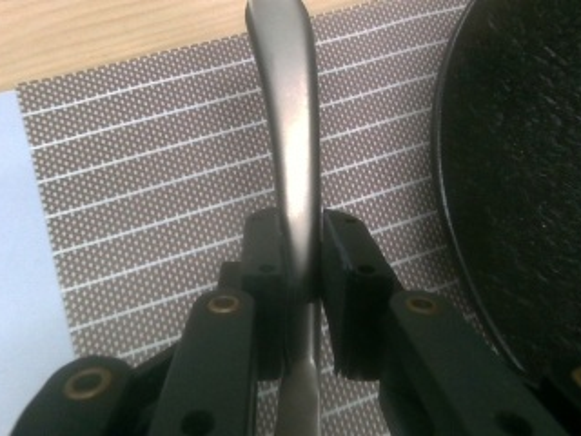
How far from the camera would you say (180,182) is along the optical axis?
135mm

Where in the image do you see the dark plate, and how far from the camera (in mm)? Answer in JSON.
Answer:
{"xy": [551, 171], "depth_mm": 144}

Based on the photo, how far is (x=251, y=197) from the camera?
5.43 inches

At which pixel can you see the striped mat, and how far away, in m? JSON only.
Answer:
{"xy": [151, 198], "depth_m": 0.133}

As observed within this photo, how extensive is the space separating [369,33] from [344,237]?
0.105 m

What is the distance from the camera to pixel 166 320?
126mm

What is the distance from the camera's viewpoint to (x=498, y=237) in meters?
0.130

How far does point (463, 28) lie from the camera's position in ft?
0.445

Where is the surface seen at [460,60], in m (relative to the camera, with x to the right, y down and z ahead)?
(0.056, -0.052, 0.134)

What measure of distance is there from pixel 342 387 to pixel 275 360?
0.051m

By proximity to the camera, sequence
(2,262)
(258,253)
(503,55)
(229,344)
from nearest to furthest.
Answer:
(229,344)
(258,253)
(2,262)
(503,55)

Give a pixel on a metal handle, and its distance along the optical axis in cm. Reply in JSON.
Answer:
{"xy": [291, 137], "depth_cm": 9.5}

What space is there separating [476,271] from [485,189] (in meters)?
0.028

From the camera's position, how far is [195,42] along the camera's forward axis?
14.9 centimetres

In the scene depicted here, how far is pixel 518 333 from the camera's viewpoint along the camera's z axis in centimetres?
12.2

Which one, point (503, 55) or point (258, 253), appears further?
point (503, 55)

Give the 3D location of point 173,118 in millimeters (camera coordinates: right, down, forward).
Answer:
(-42, -36, 139)

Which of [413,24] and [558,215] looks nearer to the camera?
[558,215]

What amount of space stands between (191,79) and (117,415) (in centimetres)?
12.1

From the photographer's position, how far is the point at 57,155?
131mm
